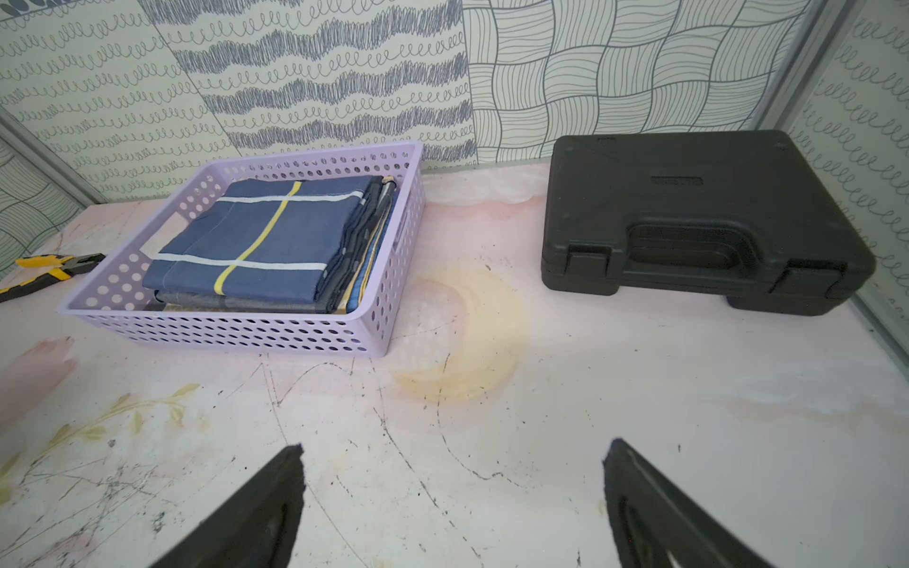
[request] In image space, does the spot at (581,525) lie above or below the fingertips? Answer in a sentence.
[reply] In the photo, the spot at (581,525) is below the fingertips.
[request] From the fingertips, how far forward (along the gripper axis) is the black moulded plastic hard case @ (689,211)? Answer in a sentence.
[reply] Moving straight along its axis, the tool tip reaches the level of the black moulded plastic hard case @ (689,211) after 22.6 cm.
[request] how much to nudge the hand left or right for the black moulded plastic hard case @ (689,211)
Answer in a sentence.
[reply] Lining my fingers up with the black moulded plastic hard case @ (689,211) takes a sideways move of 21.7 cm to the right.
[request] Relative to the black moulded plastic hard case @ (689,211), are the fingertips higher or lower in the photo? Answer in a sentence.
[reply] The fingertips are lower in the photo.
